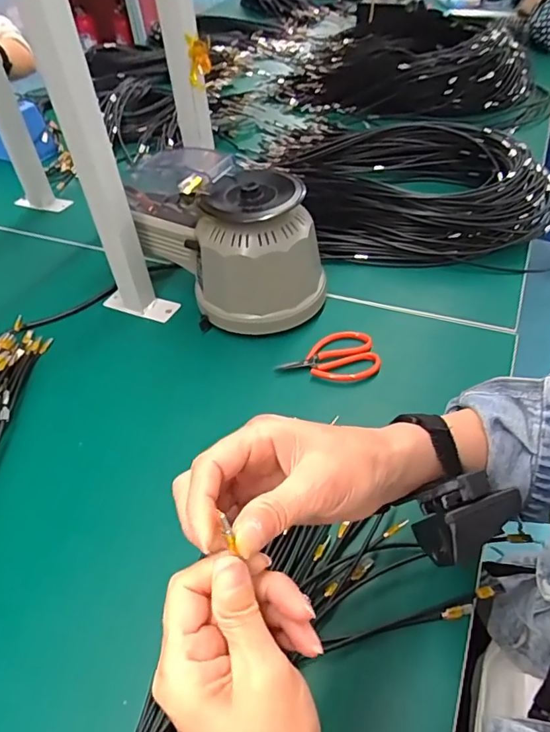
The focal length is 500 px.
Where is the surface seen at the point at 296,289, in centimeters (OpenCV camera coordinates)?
(2.6, -9.2, 61.5)

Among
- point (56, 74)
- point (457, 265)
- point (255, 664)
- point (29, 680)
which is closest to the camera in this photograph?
point (255, 664)

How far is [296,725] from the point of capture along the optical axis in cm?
19.6

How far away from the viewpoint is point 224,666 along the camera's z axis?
20.9cm

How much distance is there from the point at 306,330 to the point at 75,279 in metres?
0.396

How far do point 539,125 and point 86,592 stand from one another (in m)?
1.162

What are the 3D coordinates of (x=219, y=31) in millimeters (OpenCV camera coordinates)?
(-164, -997, 1565)

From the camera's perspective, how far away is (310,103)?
1158mm

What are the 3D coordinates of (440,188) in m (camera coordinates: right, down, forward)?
(0.284, -0.305, 0.872)

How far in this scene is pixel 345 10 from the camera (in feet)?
5.850

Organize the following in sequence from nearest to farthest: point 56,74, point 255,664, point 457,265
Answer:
1. point 255,664
2. point 56,74
3. point 457,265

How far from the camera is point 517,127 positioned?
1013 mm

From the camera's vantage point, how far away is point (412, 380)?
1.976 feet

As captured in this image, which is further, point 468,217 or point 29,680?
point 468,217

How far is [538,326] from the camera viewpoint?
1.824 meters

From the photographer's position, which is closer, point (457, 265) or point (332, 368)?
point (332, 368)

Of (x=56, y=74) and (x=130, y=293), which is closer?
(x=56, y=74)

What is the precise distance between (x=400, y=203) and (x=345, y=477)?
0.555m

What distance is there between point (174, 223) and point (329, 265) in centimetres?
22.0

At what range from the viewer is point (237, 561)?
217mm

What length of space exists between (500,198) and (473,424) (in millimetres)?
473

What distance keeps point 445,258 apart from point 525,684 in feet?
1.654

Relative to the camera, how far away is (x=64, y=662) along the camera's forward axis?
43.9 cm
